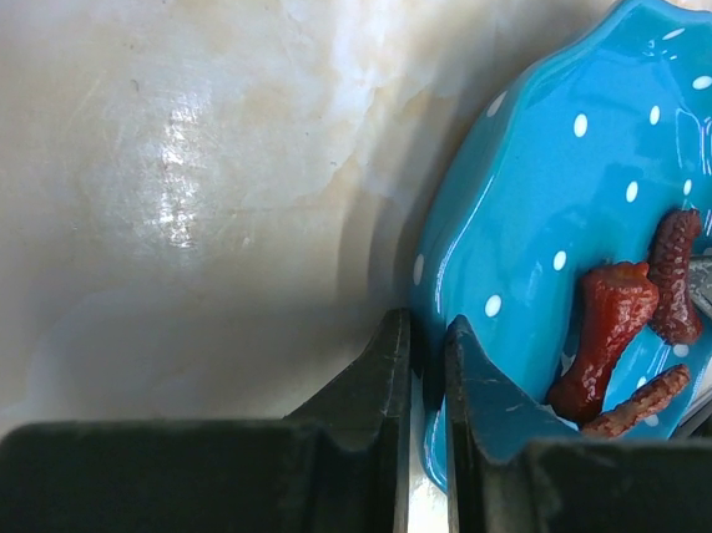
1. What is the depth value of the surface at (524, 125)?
152 mm.
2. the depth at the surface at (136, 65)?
95 mm.
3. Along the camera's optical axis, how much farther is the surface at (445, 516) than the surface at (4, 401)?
99 mm.
